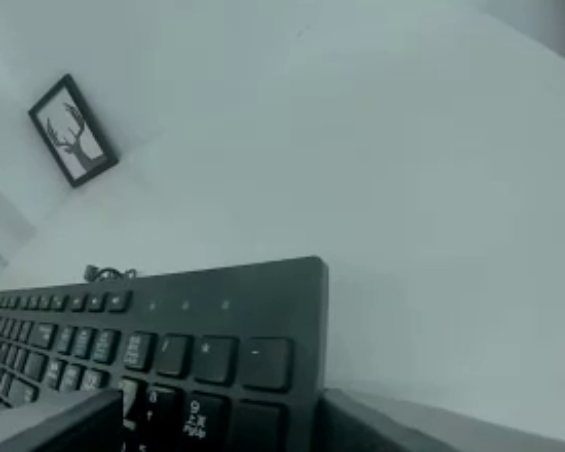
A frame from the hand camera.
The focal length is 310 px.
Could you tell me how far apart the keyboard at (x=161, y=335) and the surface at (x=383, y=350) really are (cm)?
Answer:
9.5cm
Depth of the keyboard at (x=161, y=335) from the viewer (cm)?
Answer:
10.6cm
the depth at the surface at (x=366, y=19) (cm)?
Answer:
36.3cm
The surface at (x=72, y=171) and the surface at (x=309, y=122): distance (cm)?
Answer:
54.1cm
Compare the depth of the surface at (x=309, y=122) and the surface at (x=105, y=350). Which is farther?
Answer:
the surface at (x=309, y=122)
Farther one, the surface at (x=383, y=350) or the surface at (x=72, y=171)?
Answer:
the surface at (x=72, y=171)
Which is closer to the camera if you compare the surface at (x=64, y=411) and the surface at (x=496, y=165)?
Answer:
the surface at (x=64, y=411)
